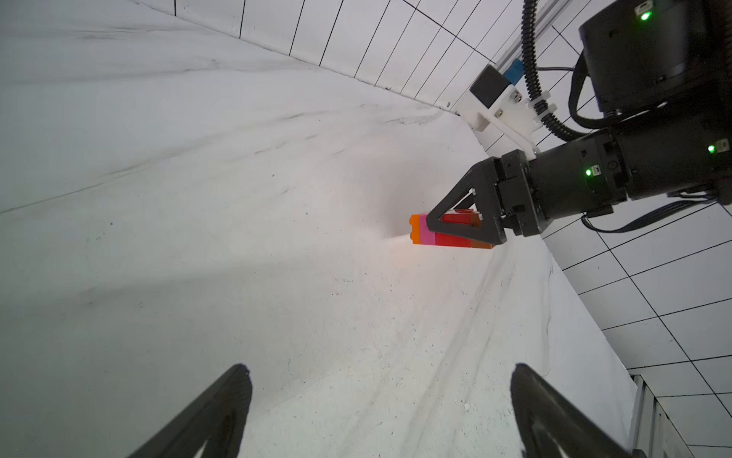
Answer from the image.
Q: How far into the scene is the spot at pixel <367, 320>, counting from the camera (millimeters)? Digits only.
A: 253
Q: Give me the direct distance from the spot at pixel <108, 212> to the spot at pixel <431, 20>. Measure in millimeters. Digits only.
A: 568
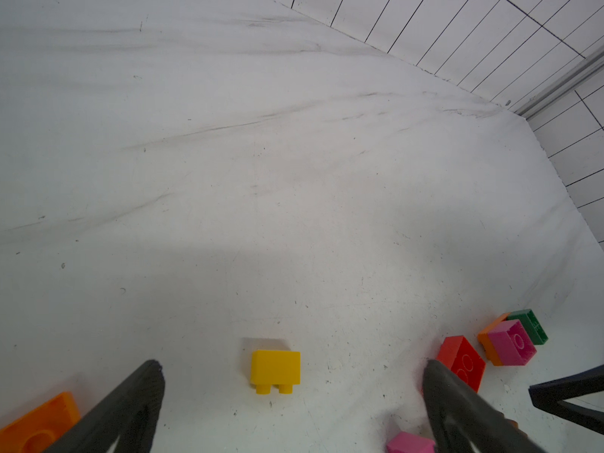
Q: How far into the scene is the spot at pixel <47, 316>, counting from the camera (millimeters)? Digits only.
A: 139
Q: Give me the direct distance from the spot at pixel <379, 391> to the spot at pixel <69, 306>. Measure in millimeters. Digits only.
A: 226
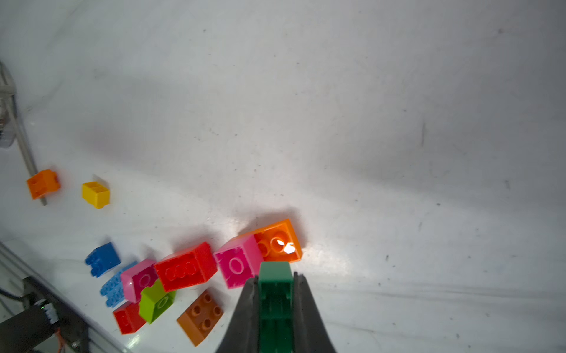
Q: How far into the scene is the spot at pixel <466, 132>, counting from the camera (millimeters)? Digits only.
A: 122
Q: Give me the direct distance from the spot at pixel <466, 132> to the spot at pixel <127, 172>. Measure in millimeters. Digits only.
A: 321
